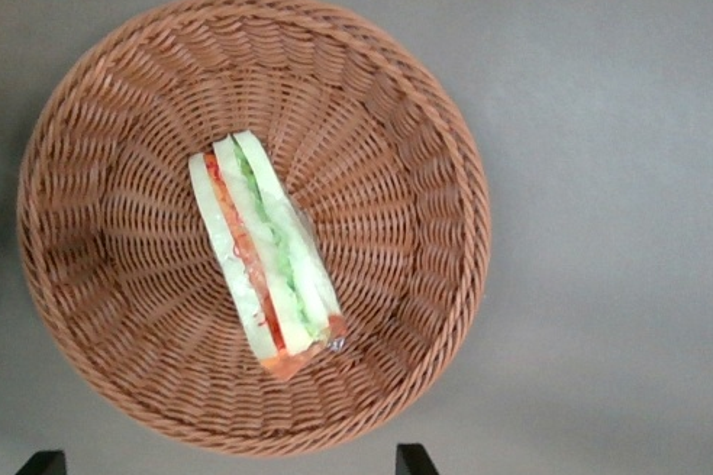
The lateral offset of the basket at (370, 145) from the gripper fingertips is 0.052 metres right.
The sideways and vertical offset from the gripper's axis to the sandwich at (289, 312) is 0.002 metres right and 0.007 metres up.
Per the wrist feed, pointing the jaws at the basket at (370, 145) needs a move up.
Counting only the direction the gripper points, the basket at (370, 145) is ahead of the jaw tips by 0.221 metres.
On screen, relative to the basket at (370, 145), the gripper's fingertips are lower.
